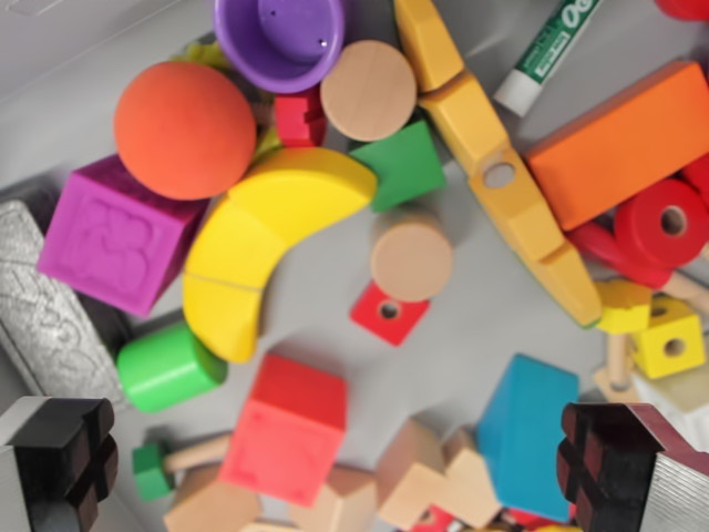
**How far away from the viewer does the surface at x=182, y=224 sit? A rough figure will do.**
0.26 m

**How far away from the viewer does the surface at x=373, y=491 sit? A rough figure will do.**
0.37 m

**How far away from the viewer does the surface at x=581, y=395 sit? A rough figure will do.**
0.36 m

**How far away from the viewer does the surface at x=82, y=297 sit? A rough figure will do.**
0.30 m

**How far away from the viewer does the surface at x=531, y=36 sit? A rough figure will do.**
0.28 m

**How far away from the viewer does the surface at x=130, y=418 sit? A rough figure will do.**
0.36 m

